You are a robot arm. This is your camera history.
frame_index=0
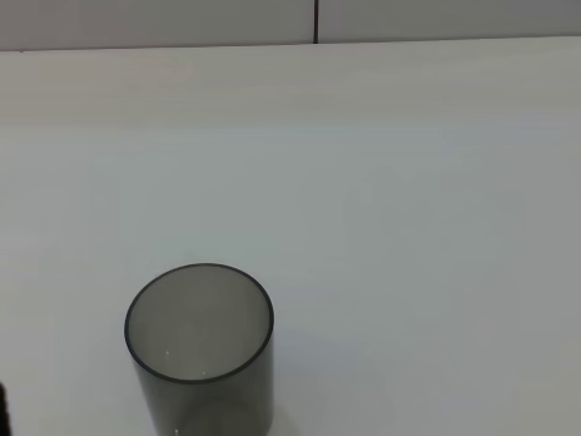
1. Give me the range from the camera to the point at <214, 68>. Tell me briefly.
0.665 meters, roughly.
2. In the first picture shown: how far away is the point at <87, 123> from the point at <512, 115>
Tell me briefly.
approx 0.343 meters
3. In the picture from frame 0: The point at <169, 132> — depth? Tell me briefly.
Estimated at 0.604 meters.
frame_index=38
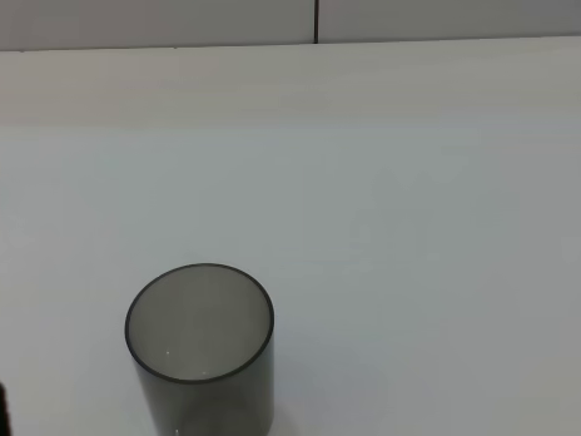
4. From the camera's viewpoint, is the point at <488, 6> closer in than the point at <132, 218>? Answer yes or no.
No
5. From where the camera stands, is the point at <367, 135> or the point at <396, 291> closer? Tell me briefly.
The point at <396, 291> sits closer.
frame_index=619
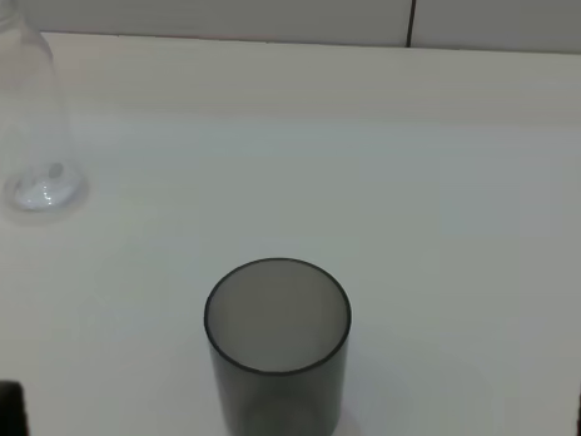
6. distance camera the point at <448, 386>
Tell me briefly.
It's about 0.436 meters away.
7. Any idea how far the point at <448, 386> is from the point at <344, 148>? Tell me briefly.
Roughly 0.219 meters in a straight line.
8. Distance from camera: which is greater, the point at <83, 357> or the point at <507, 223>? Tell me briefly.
The point at <507, 223> is the farther one.
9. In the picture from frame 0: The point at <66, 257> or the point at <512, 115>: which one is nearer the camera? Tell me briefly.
The point at <66, 257>, I think.
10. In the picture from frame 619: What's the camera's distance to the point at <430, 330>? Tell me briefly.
The point at <430, 330> sits about 0.463 meters away.
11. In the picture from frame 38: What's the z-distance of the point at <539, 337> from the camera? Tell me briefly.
0.457 meters.
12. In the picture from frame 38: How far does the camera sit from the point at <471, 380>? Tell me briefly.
The point at <471, 380> sits about 0.437 meters away.
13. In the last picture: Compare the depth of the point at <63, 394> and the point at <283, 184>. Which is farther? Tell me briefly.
The point at <283, 184>, by depth.
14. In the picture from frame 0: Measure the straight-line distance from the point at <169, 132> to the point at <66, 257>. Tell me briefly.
Somewhere around 0.145 meters.
